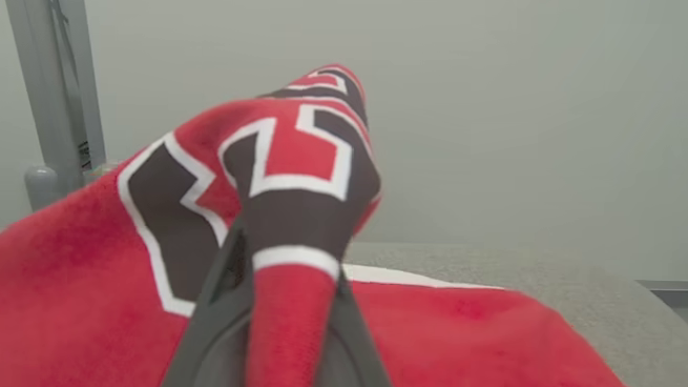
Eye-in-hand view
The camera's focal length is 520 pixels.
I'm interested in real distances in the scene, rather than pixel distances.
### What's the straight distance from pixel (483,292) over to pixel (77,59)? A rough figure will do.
16 inches

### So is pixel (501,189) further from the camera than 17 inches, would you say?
yes

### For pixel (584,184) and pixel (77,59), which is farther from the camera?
pixel (584,184)

